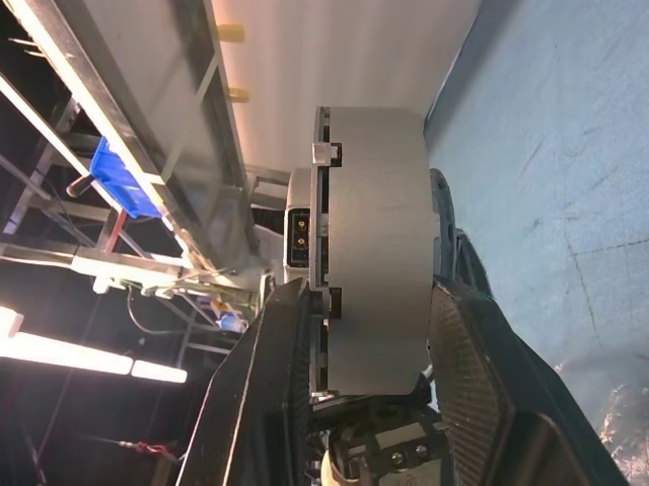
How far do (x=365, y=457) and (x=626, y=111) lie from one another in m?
0.262

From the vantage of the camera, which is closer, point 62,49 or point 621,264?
point 621,264

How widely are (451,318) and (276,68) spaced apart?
2.526 feet

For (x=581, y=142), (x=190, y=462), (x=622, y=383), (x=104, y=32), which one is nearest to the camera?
(x=190, y=462)

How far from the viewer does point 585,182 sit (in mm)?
280

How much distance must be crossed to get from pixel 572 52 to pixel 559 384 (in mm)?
365

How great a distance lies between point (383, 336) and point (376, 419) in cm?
10.2

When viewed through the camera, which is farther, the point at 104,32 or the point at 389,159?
the point at 104,32

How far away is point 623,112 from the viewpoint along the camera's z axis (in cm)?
25.4

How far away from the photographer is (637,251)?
0.221 m

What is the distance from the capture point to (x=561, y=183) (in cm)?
31.1

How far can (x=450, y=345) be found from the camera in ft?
0.262

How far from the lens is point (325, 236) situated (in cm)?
9.7

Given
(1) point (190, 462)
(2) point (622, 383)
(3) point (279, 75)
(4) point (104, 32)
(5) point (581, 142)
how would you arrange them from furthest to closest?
(3) point (279, 75) → (4) point (104, 32) → (5) point (581, 142) → (2) point (622, 383) → (1) point (190, 462)

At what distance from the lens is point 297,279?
0.097 m

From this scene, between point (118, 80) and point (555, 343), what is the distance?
0.464 m

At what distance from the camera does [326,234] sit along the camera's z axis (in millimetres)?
97

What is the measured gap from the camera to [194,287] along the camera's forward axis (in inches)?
36.22

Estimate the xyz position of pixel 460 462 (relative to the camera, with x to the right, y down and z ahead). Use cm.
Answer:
(2.6, 4.1, 7.4)

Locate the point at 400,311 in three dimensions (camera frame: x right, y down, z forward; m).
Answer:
(0.019, 0.016, 0.092)

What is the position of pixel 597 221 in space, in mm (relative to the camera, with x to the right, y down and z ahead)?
(182, -14, 259)

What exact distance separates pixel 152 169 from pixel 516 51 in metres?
0.462

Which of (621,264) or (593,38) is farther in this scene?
(593,38)
